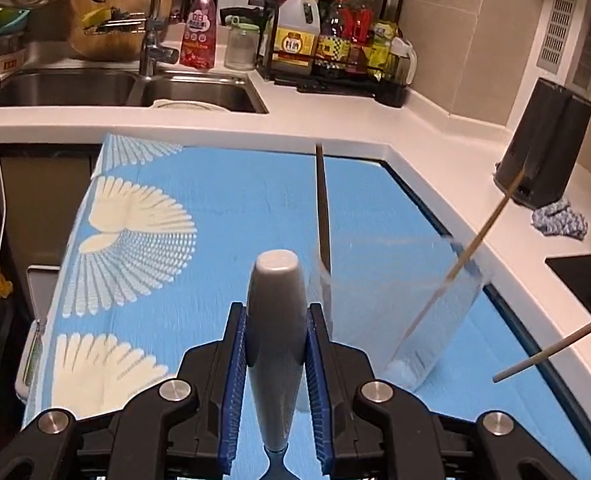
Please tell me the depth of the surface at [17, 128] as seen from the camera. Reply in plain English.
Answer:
It's roughly 57.1 cm from the lens.
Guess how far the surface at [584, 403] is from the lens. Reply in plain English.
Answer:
I'd estimate 34.6 cm.
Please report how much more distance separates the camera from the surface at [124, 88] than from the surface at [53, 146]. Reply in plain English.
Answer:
It's 35.5 cm deeper.
